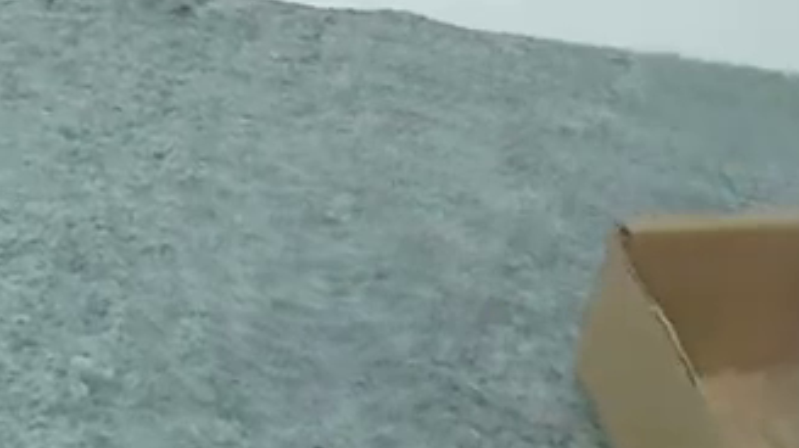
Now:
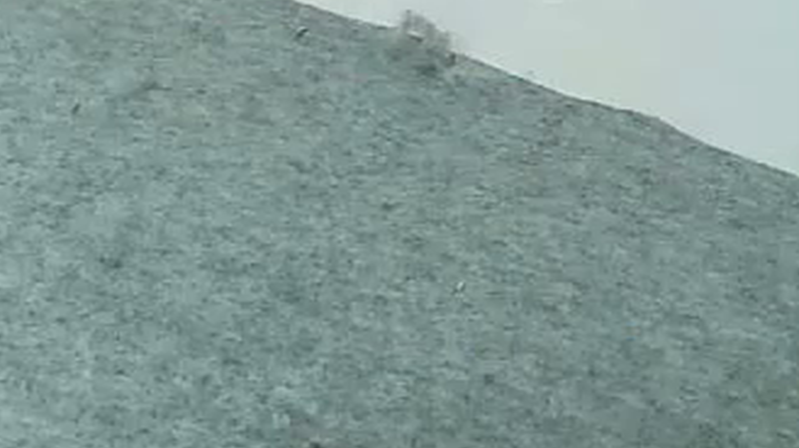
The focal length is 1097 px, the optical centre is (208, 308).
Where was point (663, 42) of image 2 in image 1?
out of view
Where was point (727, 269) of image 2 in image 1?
[493, 142]
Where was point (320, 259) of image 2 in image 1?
[100, 220]
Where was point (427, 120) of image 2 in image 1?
[189, 60]
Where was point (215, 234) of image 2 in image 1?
out of view
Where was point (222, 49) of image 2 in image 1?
out of view
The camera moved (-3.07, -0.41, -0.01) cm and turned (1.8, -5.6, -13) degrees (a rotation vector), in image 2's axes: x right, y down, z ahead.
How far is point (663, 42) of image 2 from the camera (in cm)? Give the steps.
In image 1: out of view, so can't triangulate
Depth ≈ 44.0 cm
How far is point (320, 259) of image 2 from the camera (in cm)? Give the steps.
In image 1: (100, 220)
Lens distortion: small
Without the rotation = (100, 220) rotated by (-1.8, 5.6, 13) degrees = (225, 245)
Shift in x = 225 − 320 = -95 px
Pixels from centre = 225 − 208 = 17 px
Depth = (focal length × move right − pixels from centre × move ahead) / shift = (1097 × (-3.07) − 17 × (-0.01)) / (-95) = (-3367.79 − (-0.17)) / (-95) = -3367.62 / (-95) = 35.4 cm
